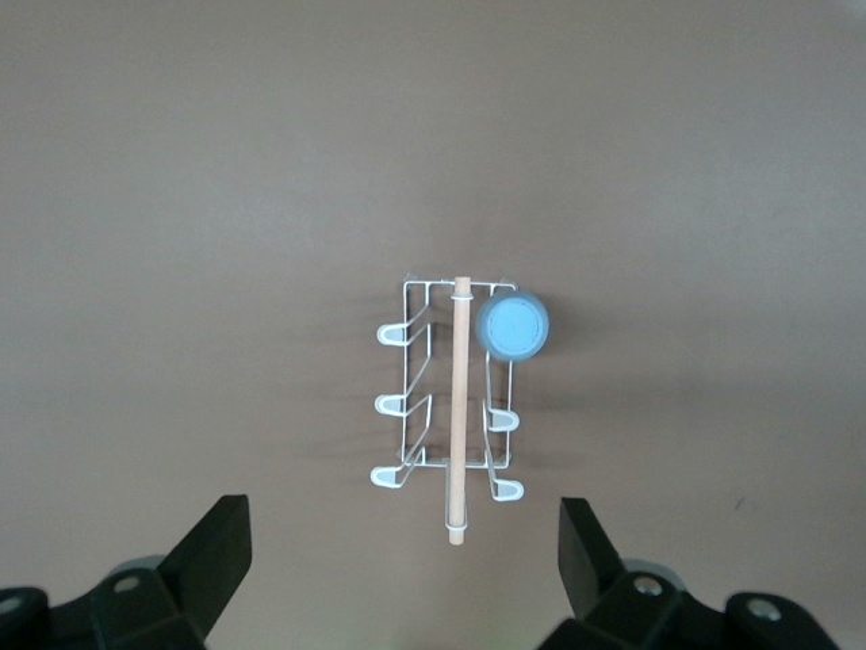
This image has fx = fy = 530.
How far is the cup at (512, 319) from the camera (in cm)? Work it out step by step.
Real span ≈ 6.5 cm
Endpoints: (507, 361), (517, 291)
Apparent span = √((517 - 507)² + (361 - 291)²) = 71 px
Distance from the camera = focal length · real span / apparent span = 530 · 6.5 / 71 = 48.5 cm
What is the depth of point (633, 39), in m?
0.587
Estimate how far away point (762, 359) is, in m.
0.632
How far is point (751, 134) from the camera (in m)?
0.597
